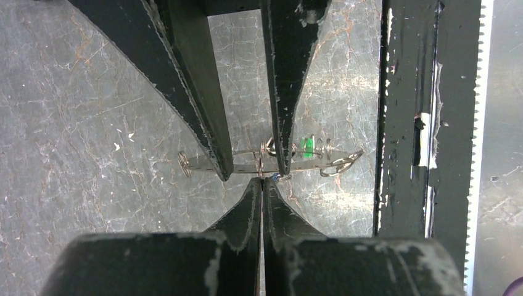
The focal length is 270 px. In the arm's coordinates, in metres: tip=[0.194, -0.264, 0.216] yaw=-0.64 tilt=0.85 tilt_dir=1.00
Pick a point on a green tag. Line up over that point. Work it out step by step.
Green tag: at (306, 147)
Spot straight below the gripper: (275, 157)
Gap right in the image ≈ 0.041 m
Gap up in the image ≈ 0.014 m
Image right, in the arm's axes = (cos(yaw), sin(yaw)) = (cos(-0.64), sin(-0.64)) = (0.802, -0.597)
Image up, in the arm's axes = (-sin(yaw), cos(yaw)) = (0.597, 0.802)
Move = gap right × image right + gap up × image up = 0.041 × (0.802, -0.597) + 0.014 × (0.597, 0.802) = (0.041, -0.013) m
Goal = tip + move = (0.194, -0.264) + (0.041, -0.013) = (0.235, -0.277) m
Distance to move = √(0.041² + (-0.013)²) = 0.043 m
Lined up to begin with (within 0.02 m)? 0.043 ≥ 0.02, so no
